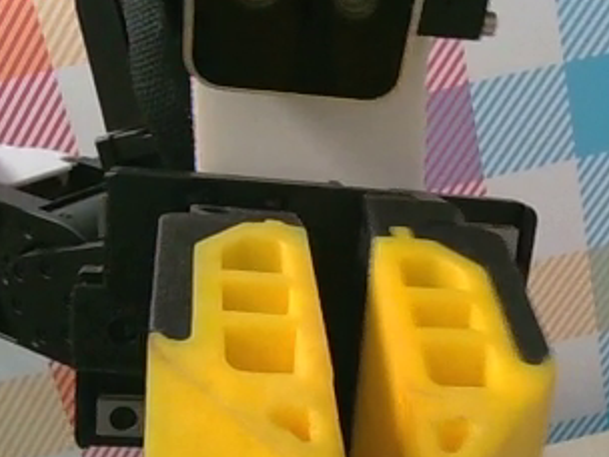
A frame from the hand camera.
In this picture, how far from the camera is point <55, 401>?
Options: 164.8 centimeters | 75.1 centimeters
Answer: 75.1 centimeters
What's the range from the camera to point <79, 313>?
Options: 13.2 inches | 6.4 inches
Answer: 6.4 inches
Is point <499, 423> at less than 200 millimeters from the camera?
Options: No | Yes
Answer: Yes
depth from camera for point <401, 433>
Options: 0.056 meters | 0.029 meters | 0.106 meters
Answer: 0.106 meters
